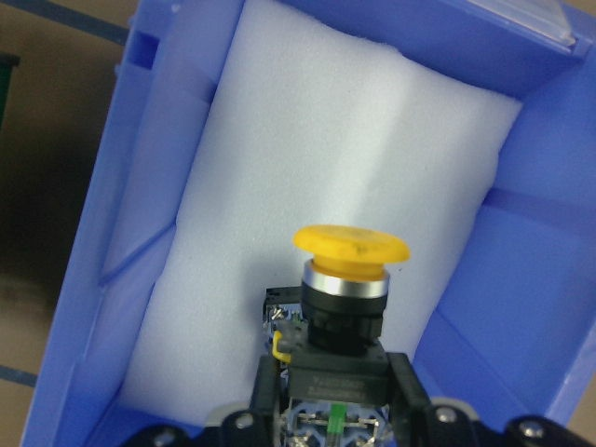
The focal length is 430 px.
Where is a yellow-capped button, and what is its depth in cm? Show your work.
Pixel: (352, 253)
Edge pixels: (295, 244), (398, 261)
Span in pixels = √((398 - 295)² + (261 - 244)²) = 104 px
Real span ≈ 3.6 cm
Depth = focal length × real span / span in pixels = 430 × 3.6 / 104 = 14.9 cm
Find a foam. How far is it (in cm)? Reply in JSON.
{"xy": [330, 129], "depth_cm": 24.5}
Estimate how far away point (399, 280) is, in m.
0.264
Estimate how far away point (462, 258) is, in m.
0.267
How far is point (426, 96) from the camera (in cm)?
24.5
